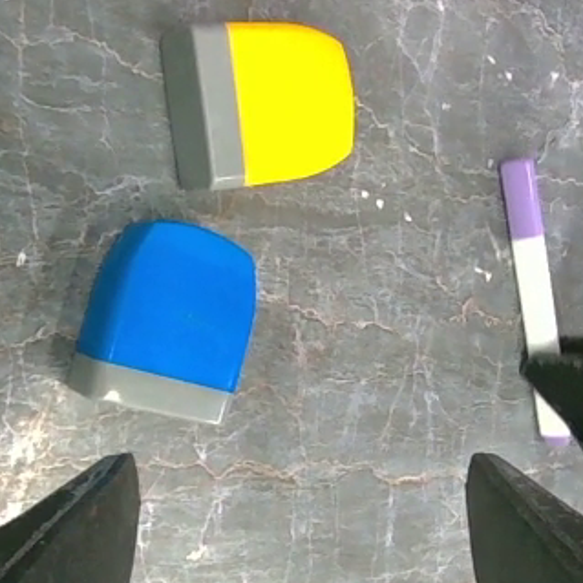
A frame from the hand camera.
If the right half of the photo were blacked out, could you still see the blue eraser?
yes

If air were blown at the blue eraser from the photo's middle outward, which way would the blue eraser be pushed, left or right?
left

